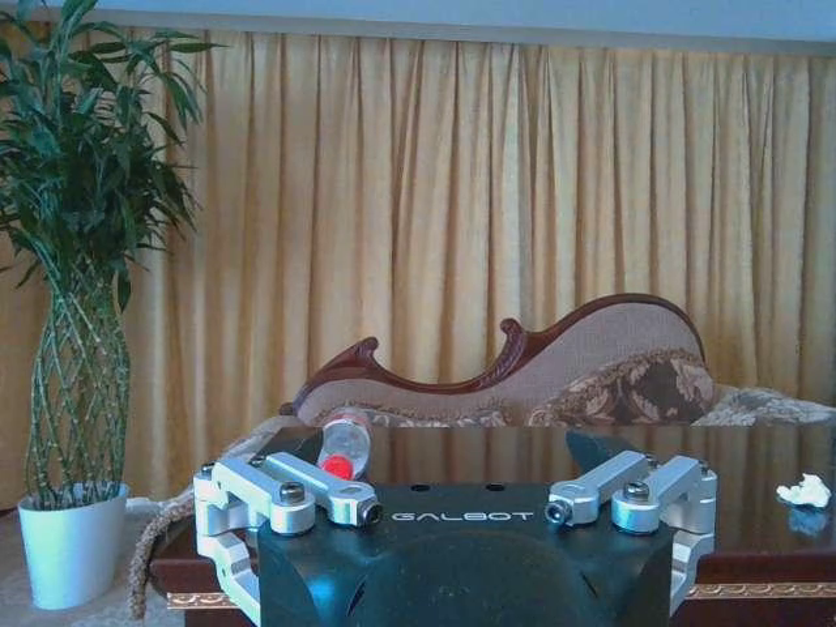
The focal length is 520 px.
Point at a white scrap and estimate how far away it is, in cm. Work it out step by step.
Pixel: (811, 493)
Edge pixels: (802, 504), (805, 473)
Span in the image = sqrt((805 - 802)^2 + (504 - 473)^2) = 31 px
True span: about 3.3 cm
Distance from the camera = focal length * true span / span in the image = 520 * 3.3 / 31 = 55.4 cm
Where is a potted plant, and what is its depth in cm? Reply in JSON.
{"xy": [92, 190], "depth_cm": 173.6}
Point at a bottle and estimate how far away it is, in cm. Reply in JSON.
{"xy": [346, 436], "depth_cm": 61.0}
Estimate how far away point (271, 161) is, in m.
2.501
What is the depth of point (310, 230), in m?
2.524
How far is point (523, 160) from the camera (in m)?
2.585
